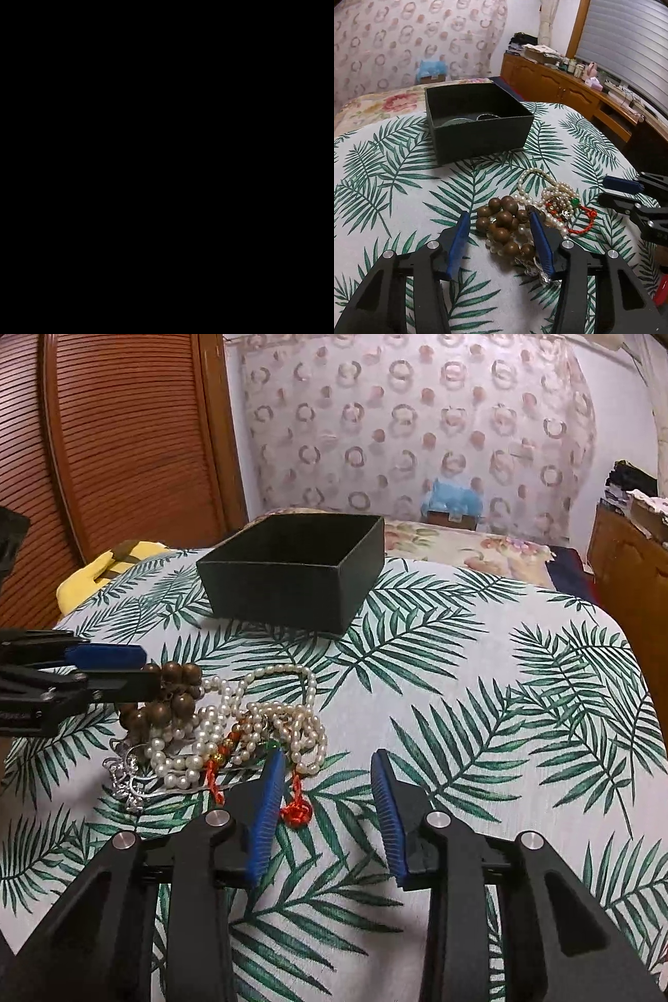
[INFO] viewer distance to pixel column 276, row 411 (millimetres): 1613
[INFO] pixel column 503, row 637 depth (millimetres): 219
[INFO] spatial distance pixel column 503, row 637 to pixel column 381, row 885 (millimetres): 193
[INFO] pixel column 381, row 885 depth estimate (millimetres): 109
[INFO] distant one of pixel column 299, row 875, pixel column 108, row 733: pixel column 108, row 733
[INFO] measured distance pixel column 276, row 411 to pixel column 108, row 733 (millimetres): 2319
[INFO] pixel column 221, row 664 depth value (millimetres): 222
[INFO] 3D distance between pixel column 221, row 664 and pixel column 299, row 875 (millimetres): 156
